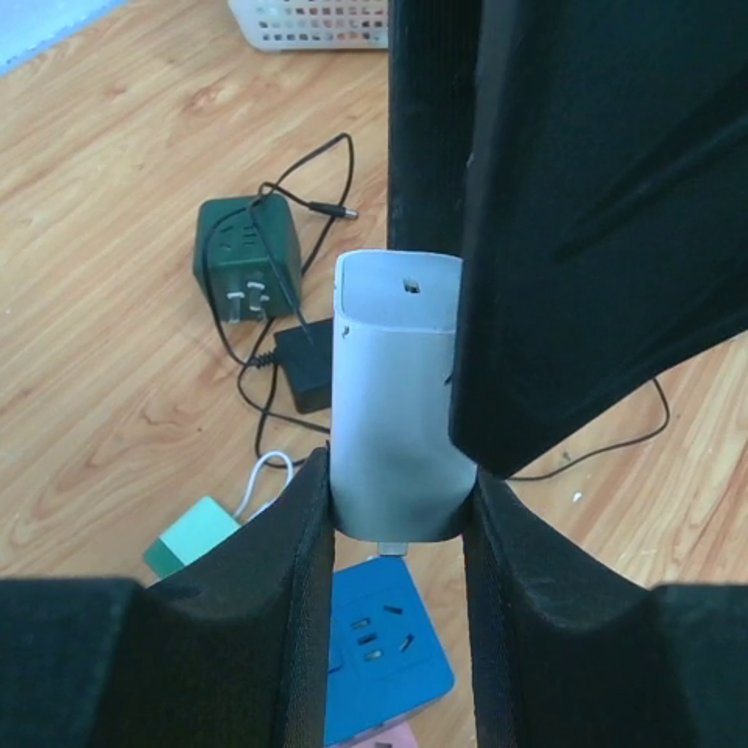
**how far from the plug at column 399, row 390 are the gripper tips right now
Answer in a sentence.**
The plug at column 399, row 390 is located 5 centimeters from the end effector's fingertips.

**L/R offset to the blue socket cube at column 381, row 652 from the tips? Answer in a sentence.**
To line the gripper up with the blue socket cube at column 381, row 652, it needs to move 1 centimeter left.

